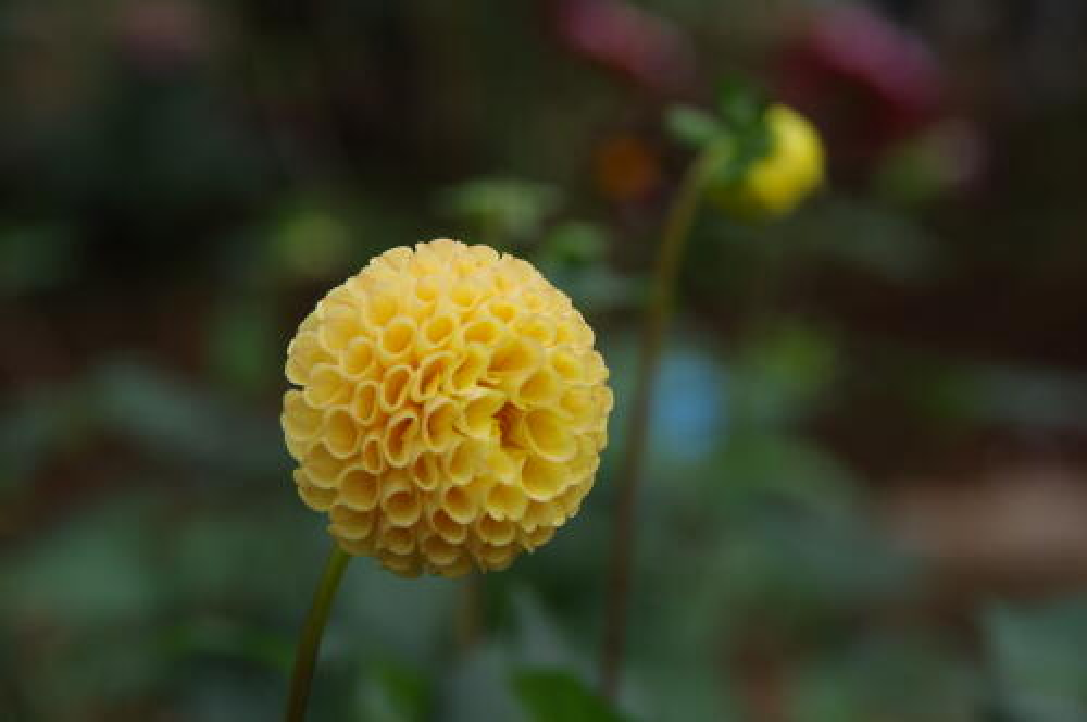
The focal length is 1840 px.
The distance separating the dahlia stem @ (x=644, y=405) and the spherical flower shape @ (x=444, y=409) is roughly 109 millimeters.
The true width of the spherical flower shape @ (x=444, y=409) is 52 millimeters.
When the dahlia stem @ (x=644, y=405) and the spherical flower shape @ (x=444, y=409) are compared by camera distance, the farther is the dahlia stem.
